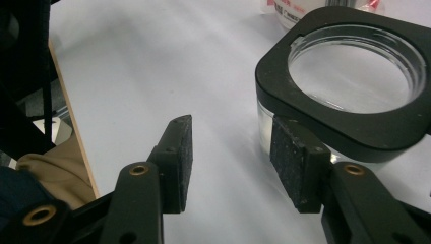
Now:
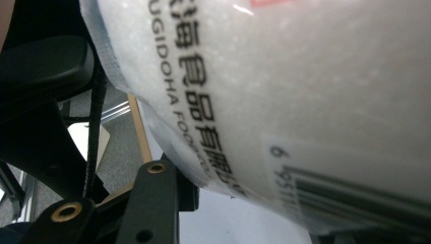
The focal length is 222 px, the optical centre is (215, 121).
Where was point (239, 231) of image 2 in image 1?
[124, 120]
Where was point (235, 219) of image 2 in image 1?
[122, 114]
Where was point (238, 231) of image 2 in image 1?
[123, 120]
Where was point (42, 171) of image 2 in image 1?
out of view
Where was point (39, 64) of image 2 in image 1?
out of view
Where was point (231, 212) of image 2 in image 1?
[120, 111]
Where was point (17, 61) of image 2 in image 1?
out of view
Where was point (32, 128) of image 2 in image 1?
out of view
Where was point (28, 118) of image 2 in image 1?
out of view
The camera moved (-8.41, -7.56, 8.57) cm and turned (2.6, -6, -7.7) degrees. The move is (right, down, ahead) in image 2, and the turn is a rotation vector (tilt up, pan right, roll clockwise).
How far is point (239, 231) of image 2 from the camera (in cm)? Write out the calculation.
Match in image 1: (124, 120)
Lens distortion: small
Corrected for the turn = (124, 120) rotated by (-2.6, 6, 7.7) degrees = (150, 120)
Shift in y = 120 - 231 = -111 px
Pixels from centre = 120 - 121 = -1 px
Depth = (focal length · move down - pixels from centre · move ahead) / shift = (222 · (-7.56) - (-1) · 8.57) / (-111) = (-1678.32 - (-8.57)) / (-111) = -1669.75 / (-111) = 15.0 cm
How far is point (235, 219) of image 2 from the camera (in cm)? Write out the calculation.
Match in image 1: (122, 114)
Lens distortion: small
Corrected for the turn = (122, 114) rotated by (-2.6, 6, 7.7) degrees = (149, 114)
Shift in y = 114 - 219 = -105 px
Pixels from centre = 114 - 121 = -7 px
Depth = (focal length · move down - pixels from centre · move ahead) / shift = (222 · (-7.56) - (-7) · 8.57) / (-105) = (-1678.32 - (-59.99)) / (-105) = -1618.33 / (-105) = 15.4 cm
